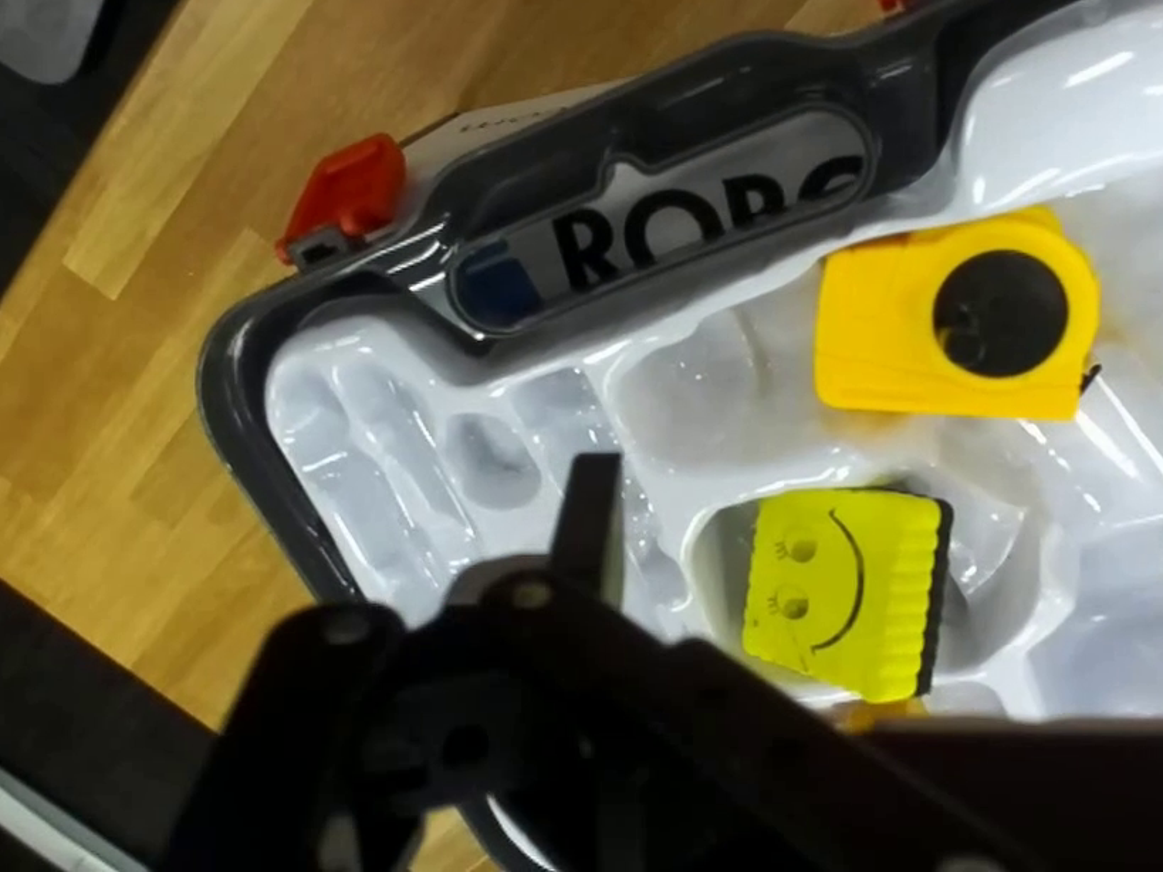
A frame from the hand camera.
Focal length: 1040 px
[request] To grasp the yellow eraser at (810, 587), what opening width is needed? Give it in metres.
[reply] about 0.052 metres
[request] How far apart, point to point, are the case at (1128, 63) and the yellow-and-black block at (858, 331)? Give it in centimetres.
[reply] about 7.8 centimetres
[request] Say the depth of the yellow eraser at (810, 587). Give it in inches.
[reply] about 10.3 inches
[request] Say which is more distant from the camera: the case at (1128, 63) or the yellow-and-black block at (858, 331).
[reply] the yellow-and-black block
